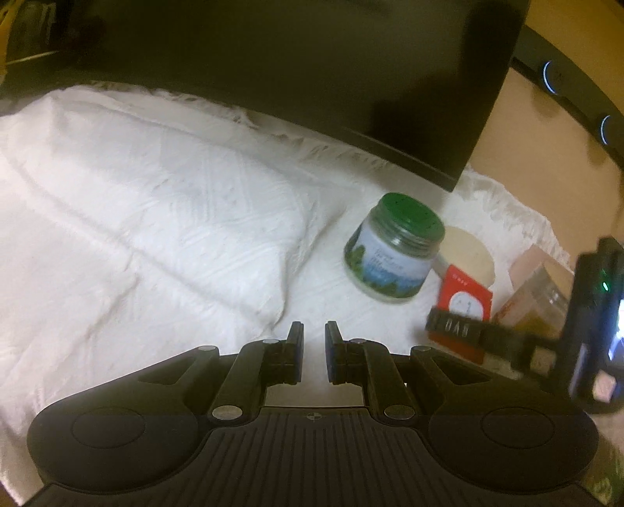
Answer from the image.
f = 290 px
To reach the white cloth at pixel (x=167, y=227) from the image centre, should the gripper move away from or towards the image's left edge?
Towards

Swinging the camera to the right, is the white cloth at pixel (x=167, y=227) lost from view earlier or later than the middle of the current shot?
Earlier

